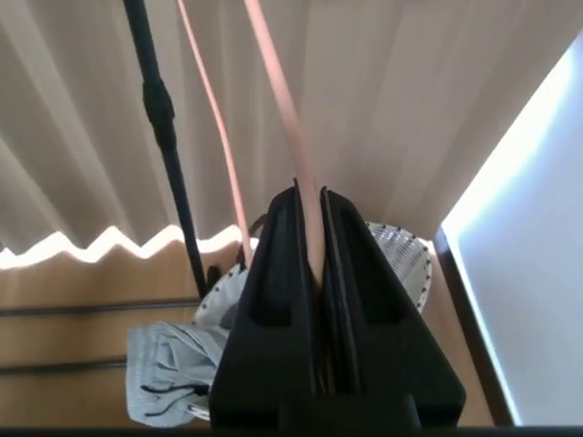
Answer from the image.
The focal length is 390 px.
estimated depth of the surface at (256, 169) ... 1051 mm
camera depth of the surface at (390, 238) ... 834 mm
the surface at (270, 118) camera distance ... 905 mm
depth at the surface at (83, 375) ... 981 mm
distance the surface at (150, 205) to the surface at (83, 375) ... 468 mm
